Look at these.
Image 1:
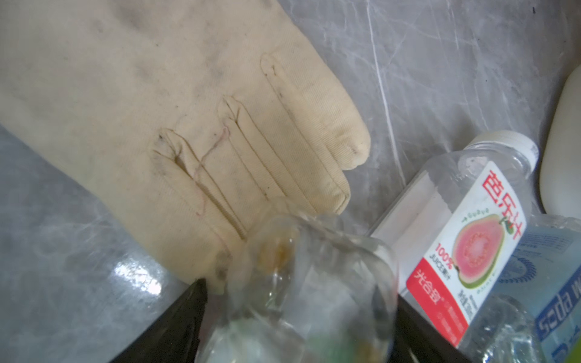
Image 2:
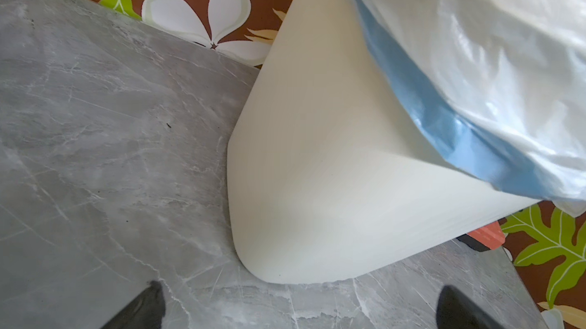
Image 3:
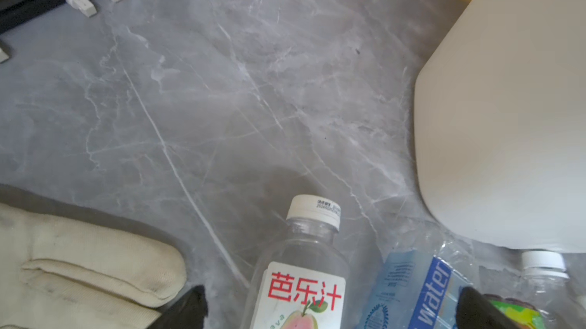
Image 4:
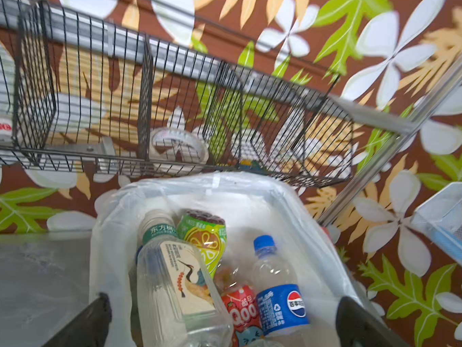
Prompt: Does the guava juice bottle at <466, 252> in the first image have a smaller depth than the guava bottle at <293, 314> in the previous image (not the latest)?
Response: yes

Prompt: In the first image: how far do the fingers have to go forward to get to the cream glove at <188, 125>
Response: 39 millimeters

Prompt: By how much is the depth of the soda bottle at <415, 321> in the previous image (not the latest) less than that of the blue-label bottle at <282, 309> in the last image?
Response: 100 millimeters

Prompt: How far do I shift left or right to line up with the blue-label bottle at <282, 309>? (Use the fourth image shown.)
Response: right: 69 millimeters

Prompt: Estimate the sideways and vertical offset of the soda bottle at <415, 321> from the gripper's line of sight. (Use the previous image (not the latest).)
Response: right: 53 millimeters; down: 70 millimeters

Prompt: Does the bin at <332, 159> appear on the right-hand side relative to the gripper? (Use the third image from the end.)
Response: yes

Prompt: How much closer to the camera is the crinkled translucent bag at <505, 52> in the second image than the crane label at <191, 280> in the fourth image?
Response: 98 millimeters

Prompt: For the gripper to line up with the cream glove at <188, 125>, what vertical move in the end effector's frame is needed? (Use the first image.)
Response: up: 65 millimeters

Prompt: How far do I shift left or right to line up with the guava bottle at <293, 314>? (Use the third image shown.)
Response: left: 21 millimeters

